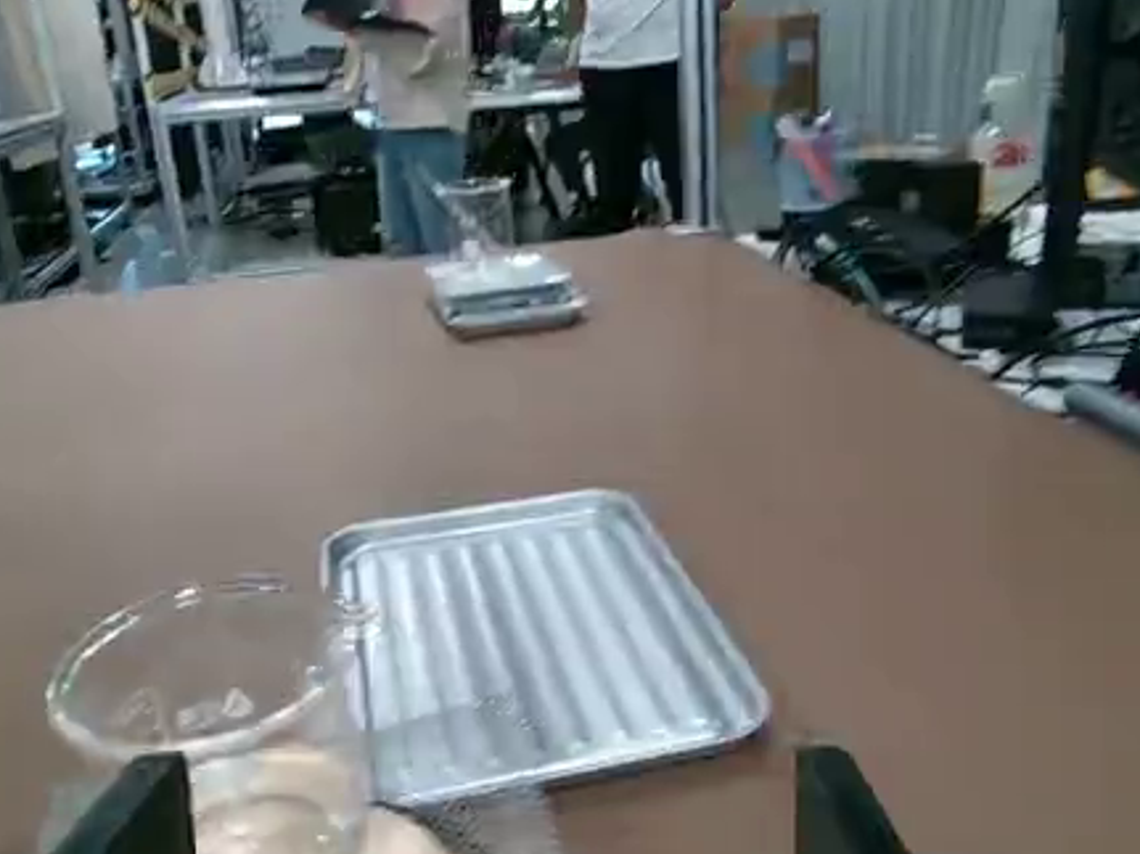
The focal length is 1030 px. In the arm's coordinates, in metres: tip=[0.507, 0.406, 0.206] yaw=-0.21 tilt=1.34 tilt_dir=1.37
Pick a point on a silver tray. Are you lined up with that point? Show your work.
Silver tray: pixel (551, 604)
Where the gripper would land if it went straight down: below the image
Error right in the image ≈ -0.007 m
Error up in the image ≈ 0.362 m
Image right, in the arm's axes = (cos(yaw), sin(yaw)) = (cos(-0.21), sin(-0.21)) = (0.978, -0.208)
Image up, in the arm's axes = (-sin(yaw), cos(yaw)) = (0.208, 0.978)
Move = error right · image right + error up · image up = -0.007 · (0.978, -0.208) + 0.362 · (0.208, 0.978) = (0.068, 0.355) m
New position = tip + move = (0.507, 0.406) + (0.068, 0.355) = (0.575, 0.761) m
Distance to move = √(0.068² + 0.355²) = 0.361 m
Lined up (within 0.02 m)? 0.361 ≥ 0.02, so no
